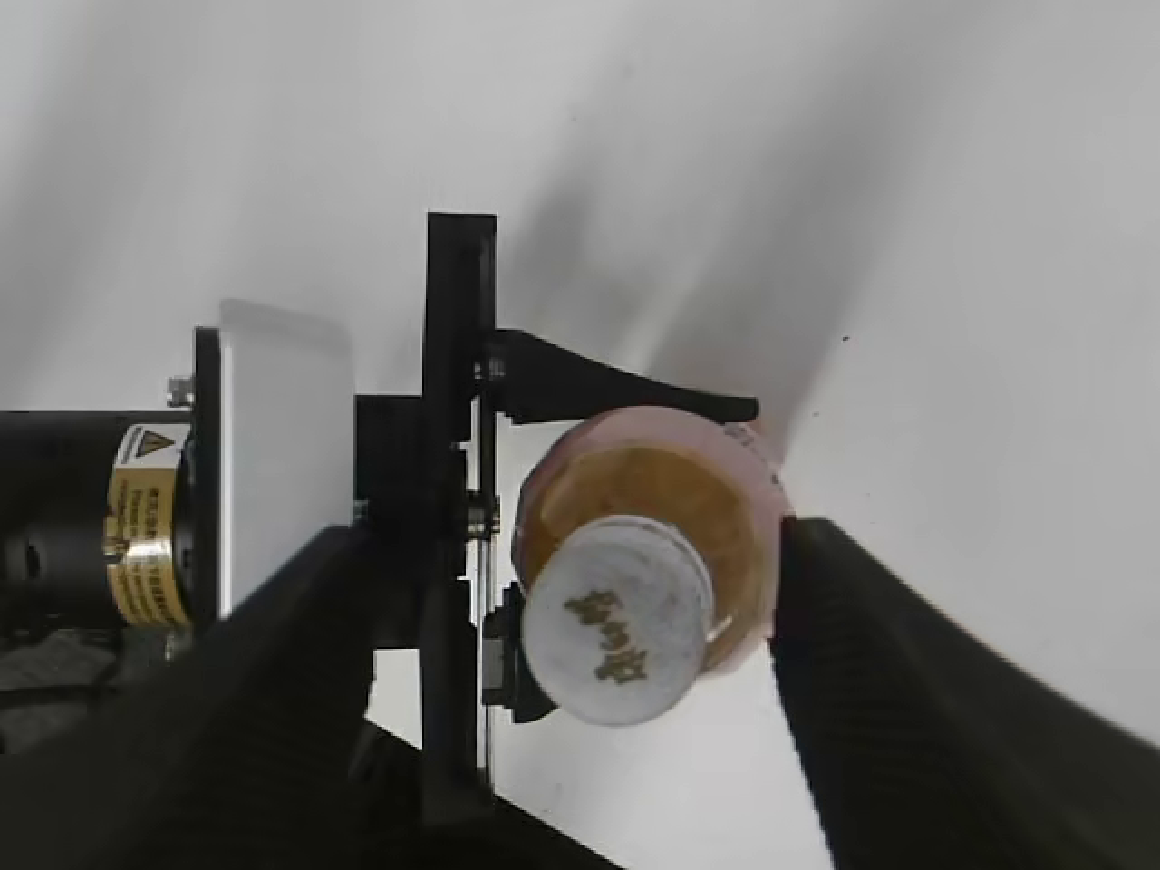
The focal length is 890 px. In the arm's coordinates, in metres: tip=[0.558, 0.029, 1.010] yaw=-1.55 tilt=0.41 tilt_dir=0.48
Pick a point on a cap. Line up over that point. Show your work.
Cap: pixel (617, 622)
Where the gripper would land: (575, 588)
Offset right in the picture ~ 0.007 m
Offset up in the picture ~ -0.002 m
Picture right, in the arm's axes = (cos(yaw), sin(yaw)) = (cos(-1.55), sin(-1.55)) = (0.021, -1.000)
Picture up, in the arm's axes = (-sin(yaw), cos(yaw)) = (1.000, 0.021)
Move = offset right * picture right + offset up * picture up = 0.007 * (0.021, -1.000) + (-0.002) * (1.000, 0.021) = (-0.002, -0.007) m
Target = tip + move = (0.558, 0.029) + (-0.002, -0.007) = (0.556, 0.022) m
Distance to move = sqrt((-0.002)**2 + (-0.007)**2) = 0.007 m
Lined up already (within 0.02 m)? 0.007 < 0.02, so yes
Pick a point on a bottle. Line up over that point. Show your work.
Bottle: pixel (651, 492)
Where the gripper would land: (575, 588)
Offset right in the picture ~ 0.008 m
Offset up in the picture ~ 0.009 m
Picture right, in the arm's axes = (cos(yaw), sin(yaw)) = (cos(-1.55), sin(-1.55)) = (0.021, -1.000)
Picture up, in the arm's axes = (-sin(yaw), cos(yaw)) = (1.000, 0.021)
Move = offset right * picture right + offset up * picture up = 0.008 * (0.021, -1.000) + 0.009 * (1.000, 0.021) = (0.009, -0.008) m
Target = tip + move = (0.558, 0.029) + (0.009, -0.008) = (0.567, 0.021) m
Distance to move = sqrt(0.009**2 + (-0.008)**2) = 0.012 m
Lined up already (within 0.02 m)? 0.012 < 0.02, so yes
